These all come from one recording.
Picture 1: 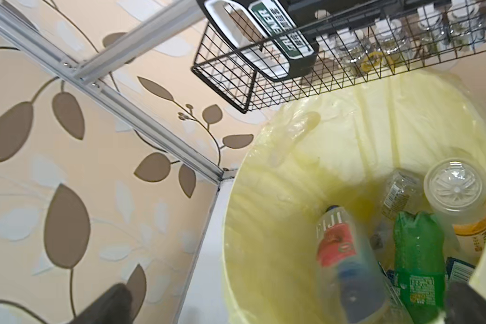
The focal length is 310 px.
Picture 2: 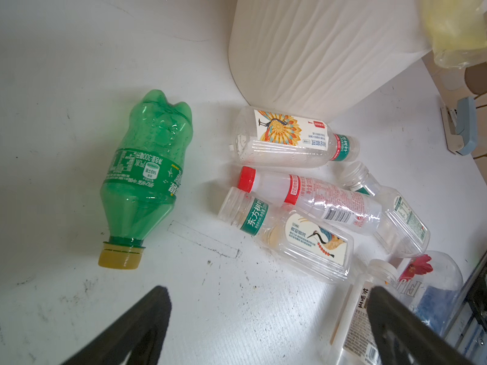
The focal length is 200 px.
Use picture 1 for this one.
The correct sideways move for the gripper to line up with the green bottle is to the right.
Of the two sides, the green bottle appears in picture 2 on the left.
